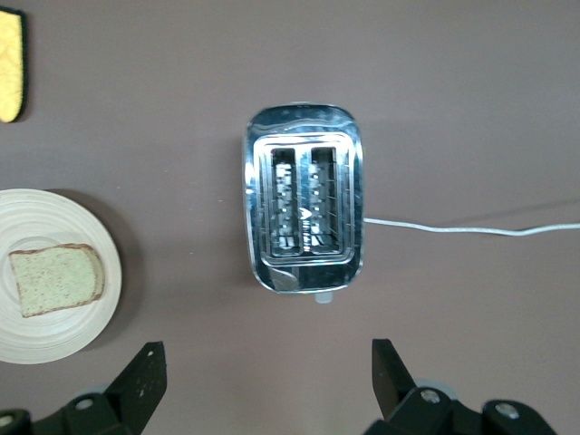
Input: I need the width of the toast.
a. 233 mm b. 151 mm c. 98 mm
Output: b
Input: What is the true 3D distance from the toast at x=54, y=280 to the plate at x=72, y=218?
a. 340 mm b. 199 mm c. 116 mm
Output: c
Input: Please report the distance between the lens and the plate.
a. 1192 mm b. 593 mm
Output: b
